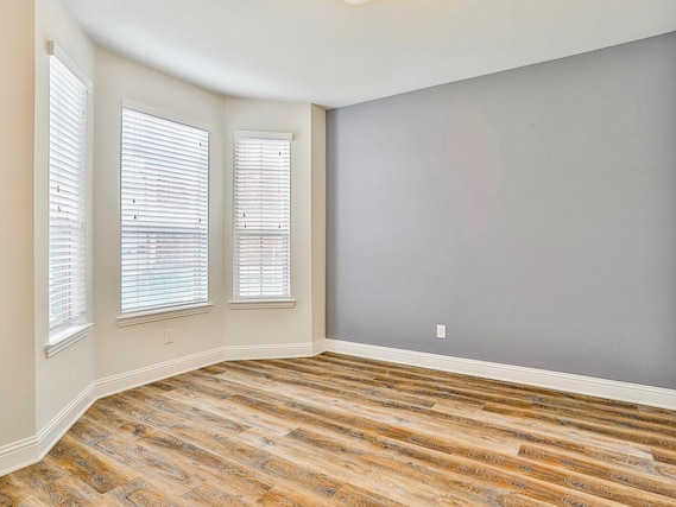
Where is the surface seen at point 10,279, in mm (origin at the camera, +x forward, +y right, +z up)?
(2209, -1695, -135)

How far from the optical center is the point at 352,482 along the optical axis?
209 centimetres

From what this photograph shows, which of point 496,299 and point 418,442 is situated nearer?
point 418,442

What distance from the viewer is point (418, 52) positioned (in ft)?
10.7

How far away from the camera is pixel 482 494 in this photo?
1.98 metres

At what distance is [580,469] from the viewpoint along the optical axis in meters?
2.20

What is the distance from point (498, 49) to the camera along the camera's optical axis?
10.5ft

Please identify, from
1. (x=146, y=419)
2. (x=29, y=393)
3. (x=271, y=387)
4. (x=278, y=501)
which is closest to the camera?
(x=278, y=501)

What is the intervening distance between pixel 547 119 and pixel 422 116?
109 cm

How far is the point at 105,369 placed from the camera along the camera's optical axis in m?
3.30

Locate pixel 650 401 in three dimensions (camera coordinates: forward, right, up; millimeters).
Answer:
(3053, 2208, -1050)

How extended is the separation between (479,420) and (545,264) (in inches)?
55.2

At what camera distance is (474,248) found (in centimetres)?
378

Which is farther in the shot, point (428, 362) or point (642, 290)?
point (428, 362)

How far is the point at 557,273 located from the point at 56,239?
356 centimetres

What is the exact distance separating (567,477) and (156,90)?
3.93 metres

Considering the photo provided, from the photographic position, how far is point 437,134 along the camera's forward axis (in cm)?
395

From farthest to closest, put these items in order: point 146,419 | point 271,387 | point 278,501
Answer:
point 271,387, point 146,419, point 278,501

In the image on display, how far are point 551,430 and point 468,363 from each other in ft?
3.83

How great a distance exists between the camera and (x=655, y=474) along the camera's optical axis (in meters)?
2.16

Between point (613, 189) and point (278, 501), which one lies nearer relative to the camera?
point (278, 501)

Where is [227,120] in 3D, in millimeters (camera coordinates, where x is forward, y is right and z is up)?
(4258, -1098, 1321)

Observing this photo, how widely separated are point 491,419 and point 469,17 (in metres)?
2.62
